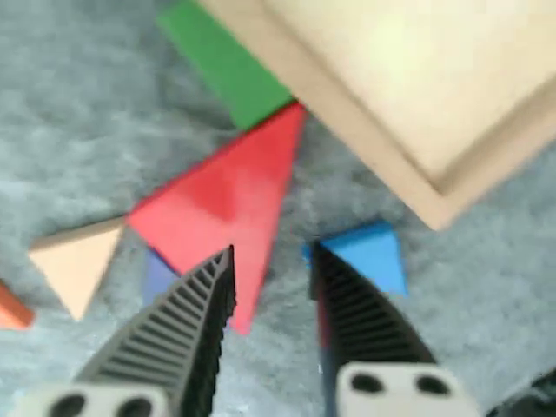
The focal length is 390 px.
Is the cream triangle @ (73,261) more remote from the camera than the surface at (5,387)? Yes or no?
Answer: No.
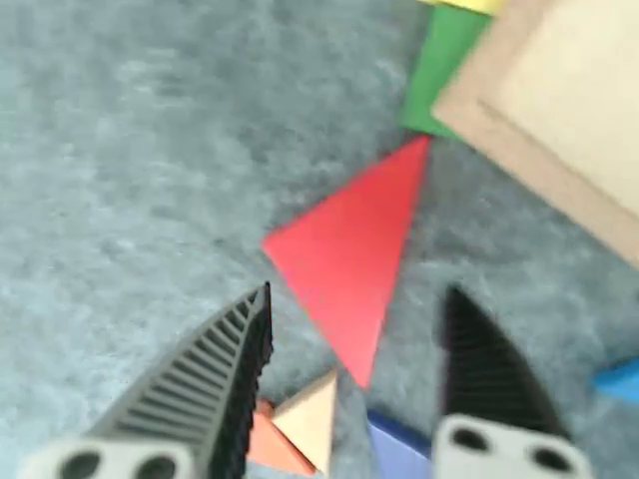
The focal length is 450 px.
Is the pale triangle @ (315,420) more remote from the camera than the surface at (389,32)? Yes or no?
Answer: Yes.
